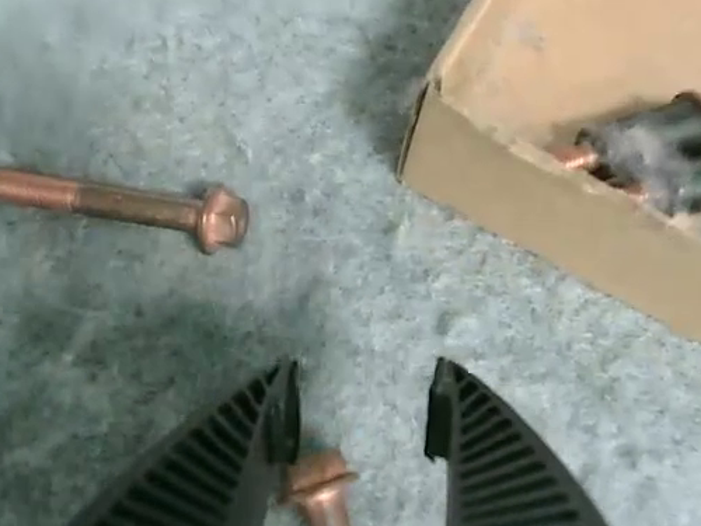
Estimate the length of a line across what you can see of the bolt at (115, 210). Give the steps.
Physical span ≈ 6.8 cm
Edge pixels: (7, 202), (249, 221)
Apparent span = sqrt((249 - 7)^2 + (221 - 202)^2) = 243 px
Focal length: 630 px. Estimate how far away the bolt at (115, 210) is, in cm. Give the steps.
Depth = focal length * physical span / apparent span = 630 * 6.8 / 243 = 17.6 cm
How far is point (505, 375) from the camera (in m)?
0.17
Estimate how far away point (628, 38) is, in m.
0.22
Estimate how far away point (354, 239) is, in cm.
18.5
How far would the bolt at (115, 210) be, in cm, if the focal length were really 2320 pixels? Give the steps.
Depth = focal length * physical span / apparent span = 2320 * 6.8 / 243 = 64.9 cm
